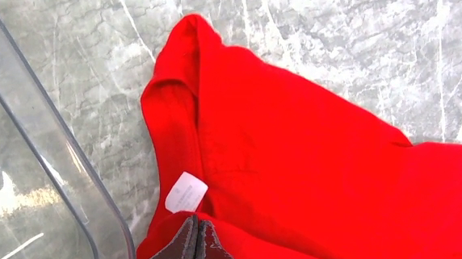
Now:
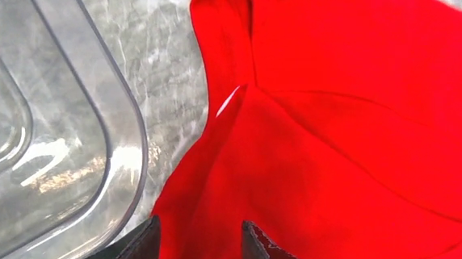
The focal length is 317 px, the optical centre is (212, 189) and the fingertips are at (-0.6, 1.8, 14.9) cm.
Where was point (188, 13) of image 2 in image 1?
[139, 103]
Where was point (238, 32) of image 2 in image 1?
[185, 123]
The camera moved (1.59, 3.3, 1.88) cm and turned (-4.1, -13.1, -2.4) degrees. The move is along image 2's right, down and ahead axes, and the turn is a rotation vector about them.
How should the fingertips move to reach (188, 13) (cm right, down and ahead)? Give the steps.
Match in image 1: (139, 103)
Lens distortion: small
Corrected for the turn = (139, 103) rotated by (4.1, 13.1, 2.4) degrees = (216, 79)
Disparity in y = 79 - 13 = 66 px
Pixels from centre = 79 - 189 = -110 px
Depth = (focal length · move down - pixels from centre · move ahead) / disparity = (317 · 3.3 - (-110) · 1.88) / 66 = (1046.1 - (-206.8)) / 66 = 1252.9 / 66 = 19.0 cm
Right of the camera = (x - centre x) · depth / focal length = (188 - 212) · 19.0 / 317 = -1.4 cm
Down from the camera = (y - centre y) · depth / focal length = (13 - 189) · 19.0 / 317 = -10.5 cm
From the fingertips = (right, down, depth) - fingertips = (-1.4, -10.5, 19.0) - (-0.6, 1.8, 14.9) = (-0.8, -12.3, 4.1) cm
Between the fingers? no
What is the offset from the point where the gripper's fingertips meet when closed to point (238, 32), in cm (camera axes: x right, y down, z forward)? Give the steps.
Match in image 1: (185, 123)
Lens distortion: small
Corrected for the turn = (185, 123) rotated by (4.1, 13.1, 2.4) degrees = (261, 99)
Disparity in y = 99 - 32 = 67 px
Pixels from centre = 99 - 189 = -90 px
Depth = (focal length · move down - pixels from centre · move ahead) / disparity = (317 · 3.3 - (-90) · 1.88) / 67 = (1046.1 - (-169.2)) / 67 = 1215.3 / 67 = 18.1 cm
Right of the camera = (x - centre x) · depth / focal length = (238 - 212) · 18.1 / 317 = 1.5 cm
Down from the camera = (y - centre y) · depth / focal length = (32 - 189) · 18.1 / 317 = -9.0 cm
From the fingertips = (right, down, depth) - fingertips = (1.5, -9.0, 18.1) - (-0.6, 1.8, 14.9) = (2.1, -10.8, 3.2) cm
Between the fingers? no
